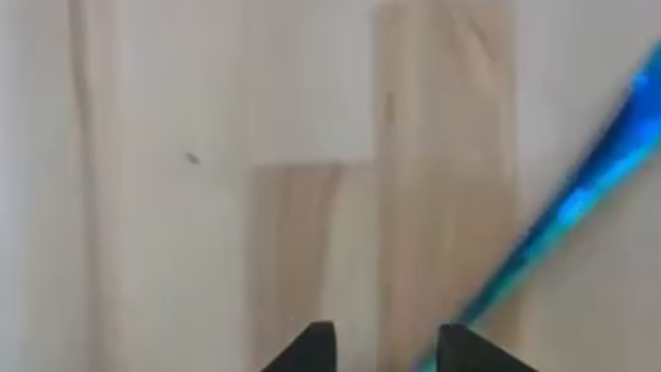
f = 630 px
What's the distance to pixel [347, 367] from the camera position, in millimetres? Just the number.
198
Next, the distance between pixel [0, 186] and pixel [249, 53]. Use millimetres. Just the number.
101
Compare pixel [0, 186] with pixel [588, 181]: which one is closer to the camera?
pixel [588, 181]
